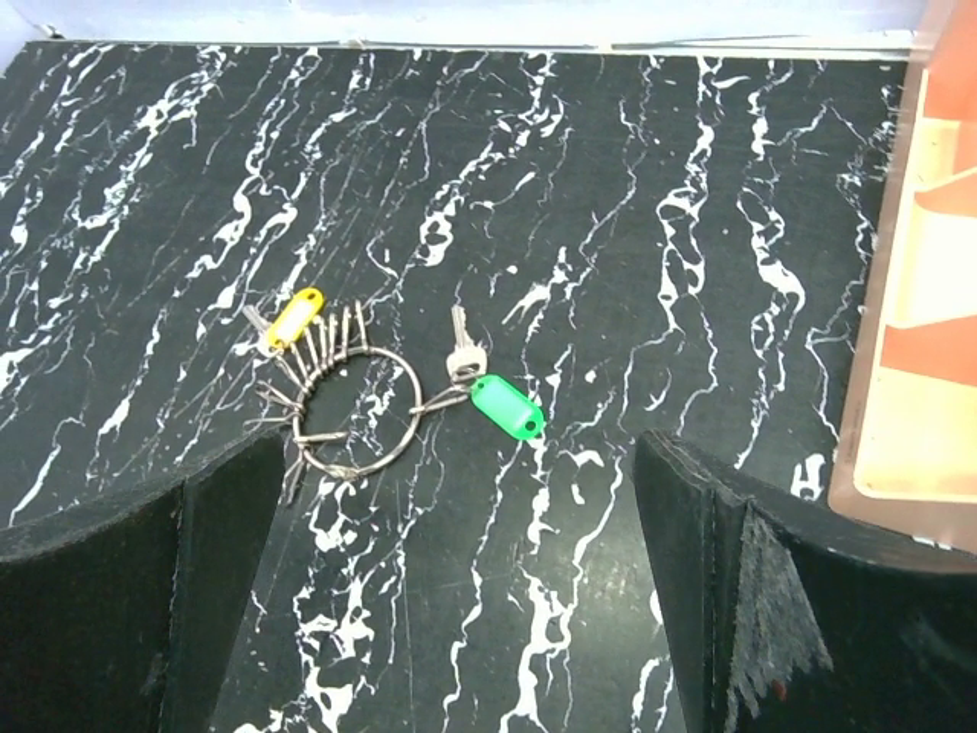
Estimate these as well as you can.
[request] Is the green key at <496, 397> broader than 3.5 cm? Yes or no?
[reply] No
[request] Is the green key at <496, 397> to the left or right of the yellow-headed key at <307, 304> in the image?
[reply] Right
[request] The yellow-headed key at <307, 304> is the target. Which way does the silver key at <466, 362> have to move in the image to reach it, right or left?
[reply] Left
